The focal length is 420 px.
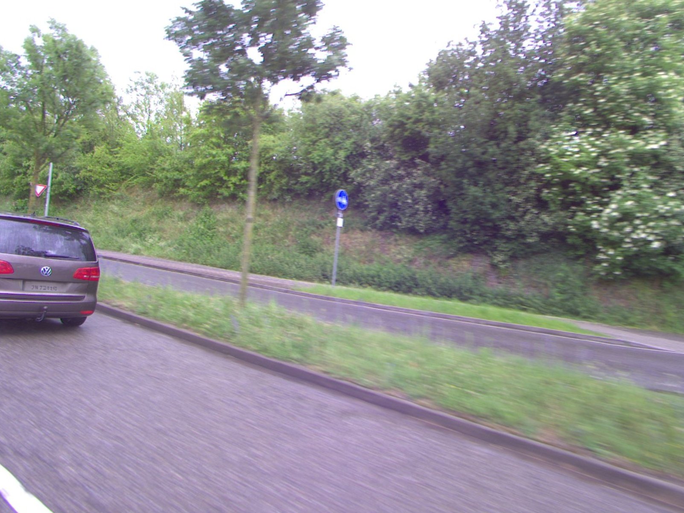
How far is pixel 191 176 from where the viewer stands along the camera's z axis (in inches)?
924

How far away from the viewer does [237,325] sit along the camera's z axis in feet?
21.9

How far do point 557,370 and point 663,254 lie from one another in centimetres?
1021

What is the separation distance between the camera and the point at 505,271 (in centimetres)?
1438

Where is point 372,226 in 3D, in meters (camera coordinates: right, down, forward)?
(1.33, -1.22, 17.87)

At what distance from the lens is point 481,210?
13930 millimetres

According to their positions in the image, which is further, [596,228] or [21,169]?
[21,169]

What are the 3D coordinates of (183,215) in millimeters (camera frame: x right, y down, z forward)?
(-8614, -2149, 23806)

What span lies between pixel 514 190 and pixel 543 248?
2149 mm

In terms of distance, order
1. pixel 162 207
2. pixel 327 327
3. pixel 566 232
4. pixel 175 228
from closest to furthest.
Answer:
pixel 327 327
pixel 566 232
pixel 175 228
pixel 162 207

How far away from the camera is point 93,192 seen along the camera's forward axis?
95.7ft

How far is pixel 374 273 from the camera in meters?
15.7

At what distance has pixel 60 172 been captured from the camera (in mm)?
29636

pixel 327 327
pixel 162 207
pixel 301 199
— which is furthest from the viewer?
pixel 162 207

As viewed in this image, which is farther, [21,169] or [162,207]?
[21,169]

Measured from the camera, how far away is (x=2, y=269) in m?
5.18

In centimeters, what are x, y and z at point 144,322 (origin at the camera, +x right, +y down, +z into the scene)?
(-344, 112, 760)

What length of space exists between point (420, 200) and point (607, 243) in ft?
21.2

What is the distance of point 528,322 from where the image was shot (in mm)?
9948

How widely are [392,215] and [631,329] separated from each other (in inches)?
356

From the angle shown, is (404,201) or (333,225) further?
(333,225)

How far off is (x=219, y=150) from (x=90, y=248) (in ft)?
56.1

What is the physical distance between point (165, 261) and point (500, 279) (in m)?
14.8
